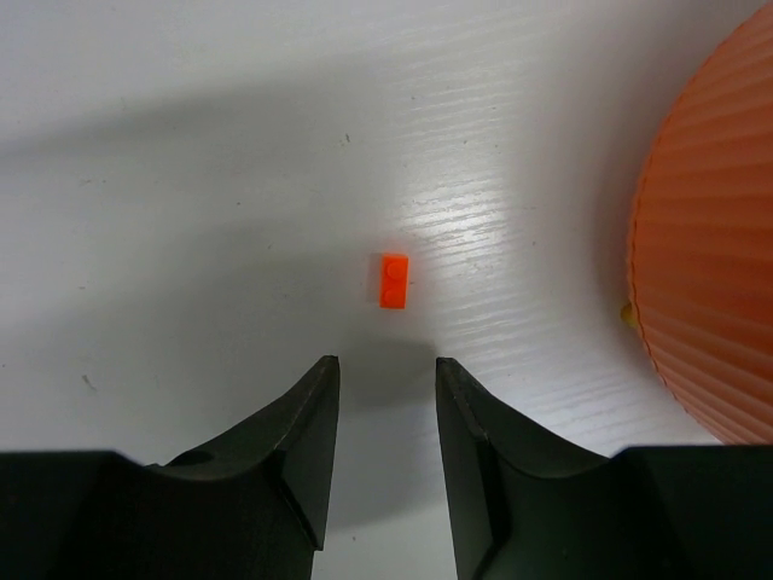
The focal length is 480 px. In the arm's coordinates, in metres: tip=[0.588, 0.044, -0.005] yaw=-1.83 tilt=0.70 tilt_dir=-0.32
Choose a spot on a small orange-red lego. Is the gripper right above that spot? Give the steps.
Small orange-red lego: at (393, 262)
Spot straight below the gripper: (385, 357)
Offset right in the image: about 0.002 m
Offset up in the image: about 0.032 m
Image right, in the arm's axes = (cos(yaw), sin(yaw)) = (cos(-1.83), sin(-1.83)) = (-0.256, -0.967)
Image up, in the arm's axes = (-sin(yaw), cos(yaw)) = (0.967, -0.256)
Move = offset right * image right + offset up * image up = 0.002 * (-0.256, -0.967) + 0.032 * (0.967, -0.256) = (0.030, -0.010) m
New position = tip + move = (0.588, 0.044) + (0.030, -0.010) = (0.618, 0.034) m
Distance to move = sqrt(0.030^2 + (-0.010)^2) = 0.032 m
Lined up (within 0.02 m)? 0.032 >= 0.02, so no
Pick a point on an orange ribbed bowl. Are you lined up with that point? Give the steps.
Orange ribbed bowl: at (702, 224)
Spot straight below the gripper: (385, 357)
Offset right in the image: about 0.066 m
Offset up in the image: about 0.044 m
Image right, in the arm's axes = (cos(yaw), sin(yaw)) = (cos(-1.83), sin(-1.83)) = (-0.256, -0.967)
Image up, in the arm's axes = (-sin(yaw), cos(yaw)) = (0.967, -0.256)
Move = offset right * image right + offset up * image up = 0.066 * (-0.256, -0.967) + 0.044 * (0.967, -0.256) = (0.026, -0.075) m
New position = tip + move = (0.588, 0.044) + (0.026, -0.075) = (0.614, -0.031) m
Distance to move = sqrt(0.026^2 + (-0.075)^2) = 0.079 m
Lined up (within 0.02 m)? 0.079 >= 0.02, so no
